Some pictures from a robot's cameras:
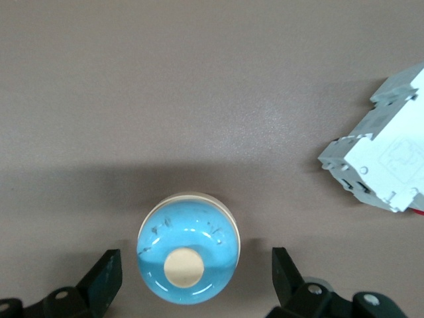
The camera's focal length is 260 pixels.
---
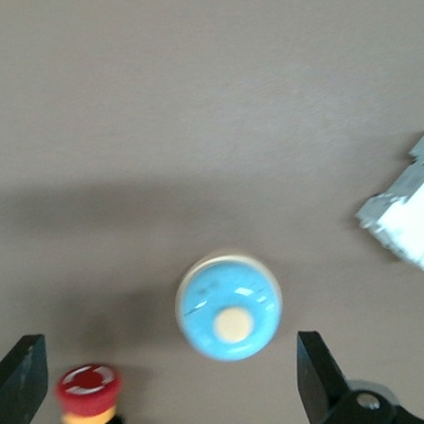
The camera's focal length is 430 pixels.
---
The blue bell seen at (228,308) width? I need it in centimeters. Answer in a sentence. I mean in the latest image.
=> The span of the blue bell seen at (228,308) from edge to edge is 6.2cm.
